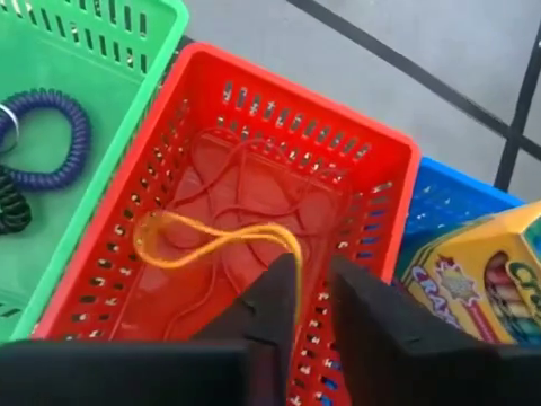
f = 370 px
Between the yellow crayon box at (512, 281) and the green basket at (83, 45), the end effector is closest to the yellow crayon box.
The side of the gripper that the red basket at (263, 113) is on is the left.
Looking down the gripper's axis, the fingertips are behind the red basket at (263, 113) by 8 cm.
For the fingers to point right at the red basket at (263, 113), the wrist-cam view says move up.
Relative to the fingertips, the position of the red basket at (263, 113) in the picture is higher.
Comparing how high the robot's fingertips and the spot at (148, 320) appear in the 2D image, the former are higher.
